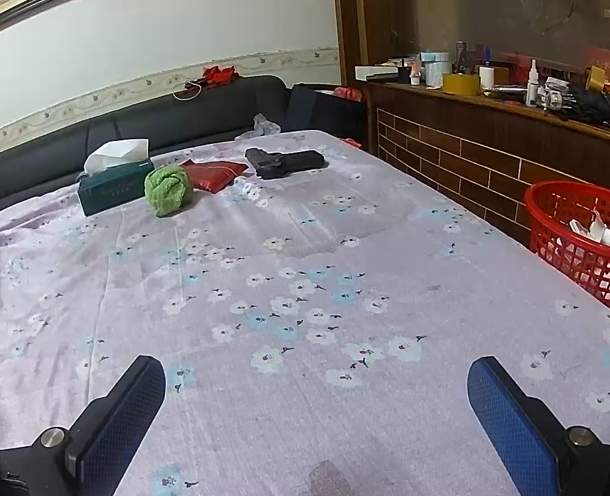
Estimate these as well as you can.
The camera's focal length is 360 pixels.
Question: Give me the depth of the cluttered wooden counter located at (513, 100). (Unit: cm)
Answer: 69.7

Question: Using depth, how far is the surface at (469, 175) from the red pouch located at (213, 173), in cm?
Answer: 65.0

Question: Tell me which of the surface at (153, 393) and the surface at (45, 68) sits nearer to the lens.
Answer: surface at (153, 393)

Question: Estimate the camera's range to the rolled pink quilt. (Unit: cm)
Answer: rolled pink quilt not visible

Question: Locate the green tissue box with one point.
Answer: (112, 185)

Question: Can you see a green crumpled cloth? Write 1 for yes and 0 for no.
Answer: 1

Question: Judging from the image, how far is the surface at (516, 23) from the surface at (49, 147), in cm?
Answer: 188.0

